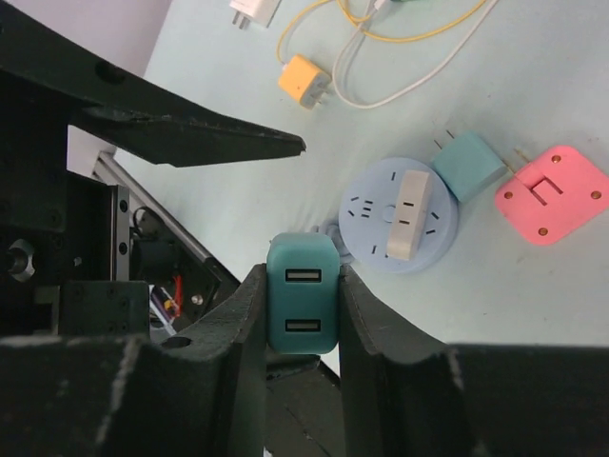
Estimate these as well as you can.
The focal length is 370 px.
Q: If the arm must approach the pink adapter at (559, 190) from the side without crossing over the white adapter at (409, 214) in the image, should it come from the right or left?
A: Right
Q: From the camera's view, which side of the light teal plug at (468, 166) should you push, left or right, to slide it toward the yellow charger?
A: Right
Q: Does the yellow charger fail to be nearer the lens than the white adapter at (409, 214)?
A: Yes
Q: If the picture loses rows of pixels from its bottom, does the light teal plug outlast the yellow charger?
A: No
Q: Sweeping the pink adapter at (559, 190) farther from the white adapter at (409, 214): fingers go on which side of the pink adapter at (559, 190), right or left, in the camera view?
A: Left
Q: Would the white adapter at (409, 214) need a longer hook than the yellow charger to pull it in to the camera?
A: No
